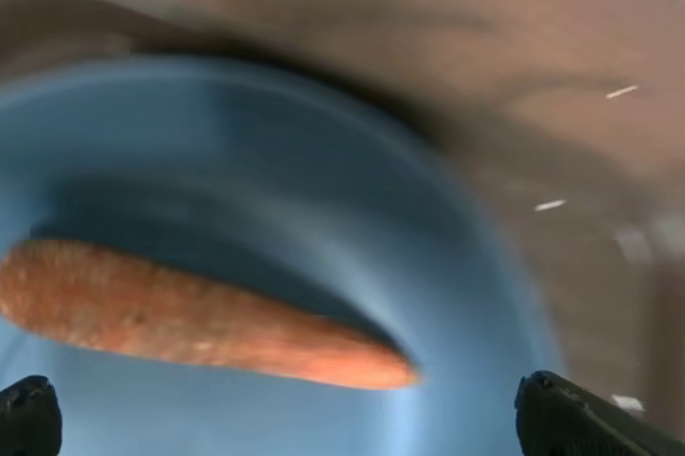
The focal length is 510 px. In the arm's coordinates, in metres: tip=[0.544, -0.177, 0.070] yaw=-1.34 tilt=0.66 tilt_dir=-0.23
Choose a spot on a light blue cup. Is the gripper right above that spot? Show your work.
Light blue cup: at (206, 163)
Where the gripper would land: (220, 362)
Offset right in the picture ≈ -0.006 m
Offset up in the picture ≈ 0.058 m
Picture right, in the arm's axes = (cos(yaw), sin(yaw)) = (cos(-1.34), sin(-1.34)) = (0.229, -0.973)
Picture up, in the arm's axes = (-sin(yaw), cos(yaw)) = (0.973, 0.229)
Move = offset right * picture right + offset up * picture up = -0.006 * (0.229, -0.973) + 0.058 * (0.973, 0.229) = (0.055, 0.019) m
New position = tip + move = (0.544, -0.177) + (0.055, 0.019) = (0.599, -0.158) m
Length of the move = sqrt(0.055^2 + 0.019^2) = 0.058 m
Lined up (within 0.02 m)? 0.058 >= 0.02, so no
